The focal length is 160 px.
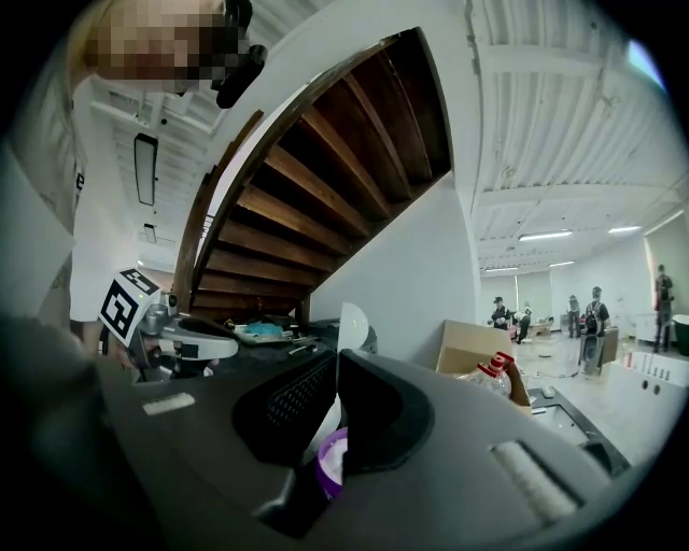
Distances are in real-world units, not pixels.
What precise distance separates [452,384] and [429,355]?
152.1cm

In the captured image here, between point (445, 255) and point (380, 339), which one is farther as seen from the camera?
point (380, 339)

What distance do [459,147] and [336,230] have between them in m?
1.227

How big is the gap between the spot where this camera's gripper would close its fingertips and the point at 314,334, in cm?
108.2

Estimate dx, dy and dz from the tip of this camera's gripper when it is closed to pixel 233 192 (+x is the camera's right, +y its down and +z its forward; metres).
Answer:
(-0.565, -0.463, 0.609)

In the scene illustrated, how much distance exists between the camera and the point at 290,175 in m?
0.802

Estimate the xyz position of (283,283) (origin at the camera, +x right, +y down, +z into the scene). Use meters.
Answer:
(-0.643, 0.151, 1.735)

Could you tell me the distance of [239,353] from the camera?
0.491 meters

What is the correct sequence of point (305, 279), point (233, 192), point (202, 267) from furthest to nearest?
1. point (305, 279)
2. point (202, 267)
3. point (233, 192)

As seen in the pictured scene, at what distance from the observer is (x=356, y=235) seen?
5.143ft

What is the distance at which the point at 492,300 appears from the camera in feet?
12.859

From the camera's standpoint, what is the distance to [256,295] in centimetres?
151.3

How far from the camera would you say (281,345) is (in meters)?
0.592

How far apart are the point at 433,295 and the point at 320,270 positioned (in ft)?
3.705

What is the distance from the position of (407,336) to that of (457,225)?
109.1cm

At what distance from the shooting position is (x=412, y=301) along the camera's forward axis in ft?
4.475

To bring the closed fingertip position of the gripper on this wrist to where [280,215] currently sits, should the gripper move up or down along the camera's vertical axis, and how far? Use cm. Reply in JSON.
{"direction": "up", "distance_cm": 41.0}

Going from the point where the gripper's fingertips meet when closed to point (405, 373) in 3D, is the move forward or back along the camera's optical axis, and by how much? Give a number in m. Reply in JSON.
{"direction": "back", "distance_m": 0.038}

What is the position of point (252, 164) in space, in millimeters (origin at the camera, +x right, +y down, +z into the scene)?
(-433, -514, 649)

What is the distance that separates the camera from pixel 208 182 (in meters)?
1.114

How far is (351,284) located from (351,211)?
0.748 m

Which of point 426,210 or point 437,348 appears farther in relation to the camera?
point 426,210

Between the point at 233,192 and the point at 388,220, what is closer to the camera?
the point at 233,192

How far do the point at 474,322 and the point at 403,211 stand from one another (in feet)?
3.873

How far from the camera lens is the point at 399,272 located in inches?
57.26

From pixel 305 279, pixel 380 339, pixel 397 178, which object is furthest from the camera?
pixel 305 279

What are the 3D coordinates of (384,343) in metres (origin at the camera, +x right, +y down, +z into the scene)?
(0.406, 0.699, 1.432)
